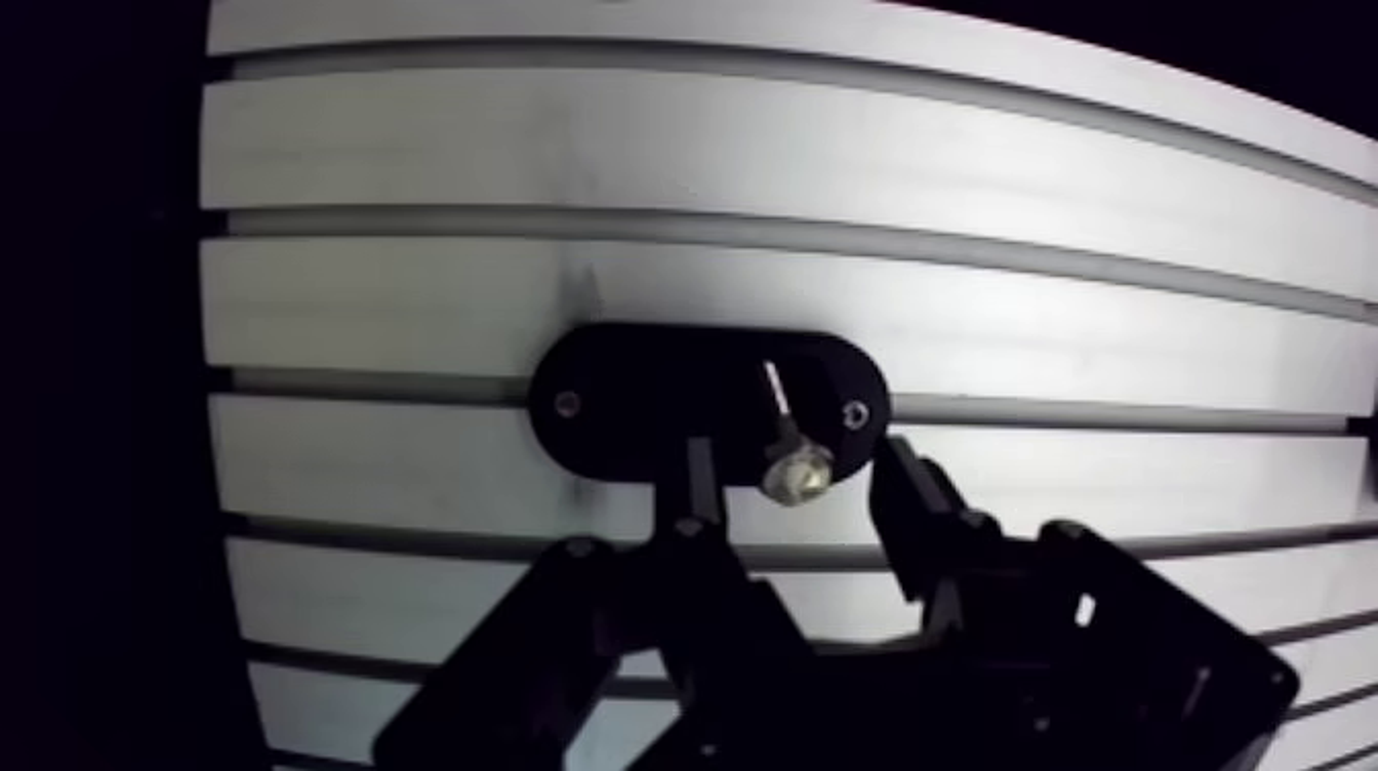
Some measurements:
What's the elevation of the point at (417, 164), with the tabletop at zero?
around 0 cm

